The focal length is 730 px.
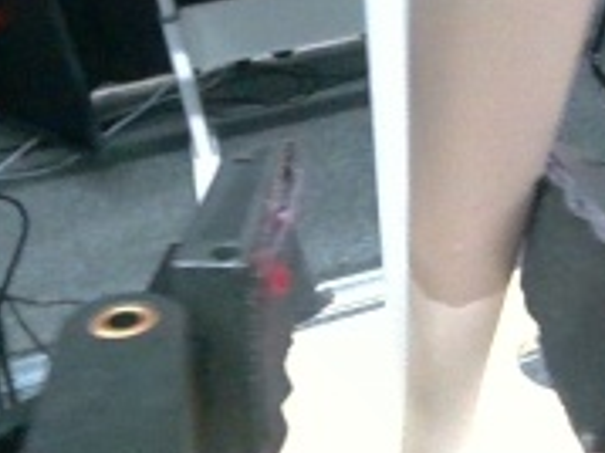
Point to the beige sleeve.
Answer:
[508,28]

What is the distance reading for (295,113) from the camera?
182.0cm

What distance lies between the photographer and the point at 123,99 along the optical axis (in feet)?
6.17

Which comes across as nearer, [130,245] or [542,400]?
[542,400]

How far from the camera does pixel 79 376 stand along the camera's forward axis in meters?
0.07

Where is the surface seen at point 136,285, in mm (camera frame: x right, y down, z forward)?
(-305, 108, 1387)

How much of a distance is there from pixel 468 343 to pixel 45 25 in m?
1.52

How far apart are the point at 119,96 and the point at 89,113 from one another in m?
0.31

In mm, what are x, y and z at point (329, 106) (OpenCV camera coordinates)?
(69, -302, 1820)

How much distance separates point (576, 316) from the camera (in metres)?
0.08

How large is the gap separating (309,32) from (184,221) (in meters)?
0.48

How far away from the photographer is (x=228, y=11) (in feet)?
4.91

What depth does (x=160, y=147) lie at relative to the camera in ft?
5.75

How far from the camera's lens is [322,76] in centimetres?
194.2

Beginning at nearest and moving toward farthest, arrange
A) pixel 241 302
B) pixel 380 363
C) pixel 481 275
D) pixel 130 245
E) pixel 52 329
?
pixel 241 302 < pixel 481 275 < pixel 380 363 < pixel 52 329 < pixel 130 245

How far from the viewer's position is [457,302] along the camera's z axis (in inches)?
4.14

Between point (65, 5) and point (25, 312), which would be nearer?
point (25, 312)

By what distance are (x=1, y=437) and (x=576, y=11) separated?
0.07 meters
